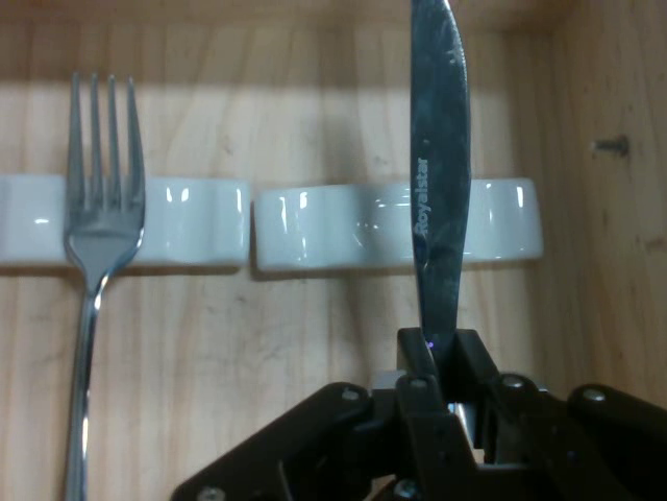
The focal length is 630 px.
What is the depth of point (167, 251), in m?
0.232
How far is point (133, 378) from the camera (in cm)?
23.3
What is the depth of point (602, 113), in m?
0.241
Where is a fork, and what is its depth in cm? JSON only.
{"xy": [105, 211], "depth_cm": 22.8}
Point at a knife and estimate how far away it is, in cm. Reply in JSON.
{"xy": [439, 91], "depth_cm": 17.1}
